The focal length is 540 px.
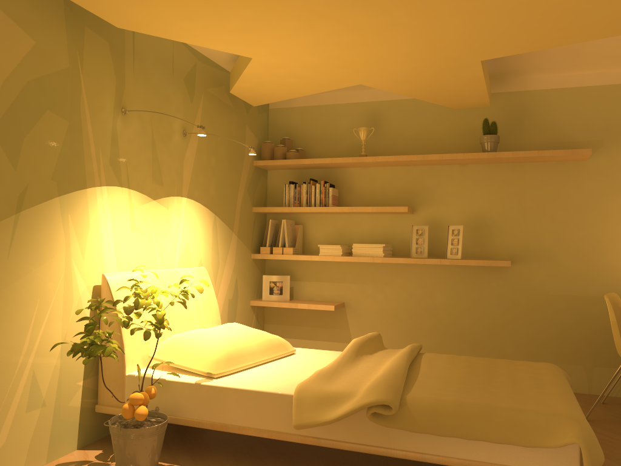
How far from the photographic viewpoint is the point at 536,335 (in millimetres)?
4118

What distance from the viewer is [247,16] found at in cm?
258

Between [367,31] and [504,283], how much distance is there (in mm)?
2385

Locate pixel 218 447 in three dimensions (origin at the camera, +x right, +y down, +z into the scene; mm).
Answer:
(-478, 1115, 2797)

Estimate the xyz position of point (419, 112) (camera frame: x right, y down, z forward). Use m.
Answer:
(0.91, -1.00, 4.46)

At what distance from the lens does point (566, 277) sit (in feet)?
13.3

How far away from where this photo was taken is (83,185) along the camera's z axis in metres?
2.74

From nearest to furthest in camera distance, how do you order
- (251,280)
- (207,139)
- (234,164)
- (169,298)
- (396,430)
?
(396,430) → (169,298) → (207,139) → (234,164) → (251,280)

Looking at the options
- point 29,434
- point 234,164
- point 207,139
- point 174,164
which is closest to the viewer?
point 29,434

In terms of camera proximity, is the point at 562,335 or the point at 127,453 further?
the point at 562,335

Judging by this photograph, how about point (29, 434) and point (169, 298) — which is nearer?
point (29, 434)

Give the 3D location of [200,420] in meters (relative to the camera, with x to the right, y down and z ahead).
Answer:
(-0.53, 0.90, 2.59)

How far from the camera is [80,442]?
2747 mm

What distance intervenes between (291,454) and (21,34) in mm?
2346

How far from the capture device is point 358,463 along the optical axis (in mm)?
2631

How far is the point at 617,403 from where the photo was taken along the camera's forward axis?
12.3 feet

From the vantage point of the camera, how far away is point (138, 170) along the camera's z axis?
3160 mm

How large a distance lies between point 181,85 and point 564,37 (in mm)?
2308

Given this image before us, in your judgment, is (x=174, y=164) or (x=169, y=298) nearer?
(x=169, y=298)

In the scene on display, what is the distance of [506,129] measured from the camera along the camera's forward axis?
423 cm

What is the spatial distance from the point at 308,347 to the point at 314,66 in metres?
2.48

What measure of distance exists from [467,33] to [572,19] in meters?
0.48

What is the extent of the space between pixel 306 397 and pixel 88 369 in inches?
47.8
